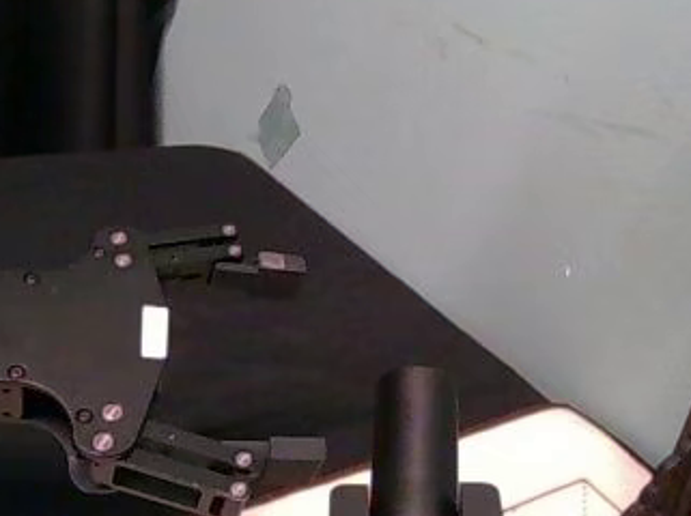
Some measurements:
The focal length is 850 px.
**Question:** Is it point (72, 29) or the marker at (416, 448) that's closer to the camera?
**Answer:** The marker at (416, 448)

**Question:** What's the distance from my viewpoint to point (132, 383)?
**Answer:** About 10.1in

**Question:** What depth would a depth sensor at the camera report for point (522, 327)?
**Answer:** About 20.2in

**Question:** Give the depth of point (494, 110) relative to the camera.
**Answer:** About 20.2in

**Question:** From point (522, 327), how far is point (395, 484)?
**Answer:** About 14.3in

**Question:** How far away does point (59, 72) sit from the point where this was shot?
**Answer:** About 36.0in

**Question:** Estimate the camera's range to point (395, 484).
**Answer:** About 6.4in

**Question:** Need depth of point (461, 132) from the camera.
**Answer:** About 21.2in

